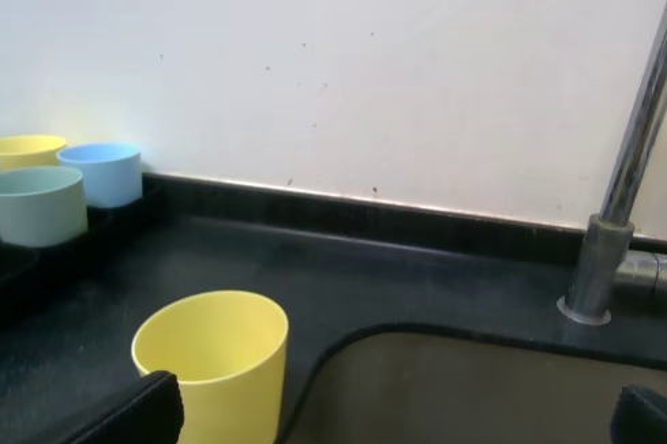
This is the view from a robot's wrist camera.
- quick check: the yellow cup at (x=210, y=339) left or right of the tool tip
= left
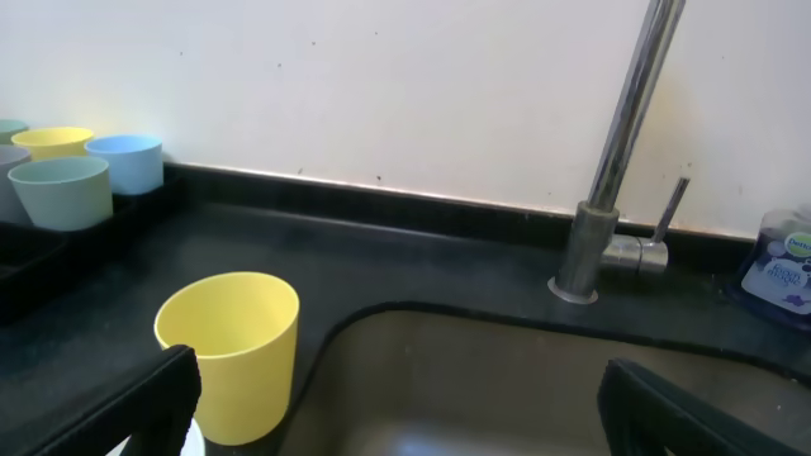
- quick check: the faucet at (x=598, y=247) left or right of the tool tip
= right
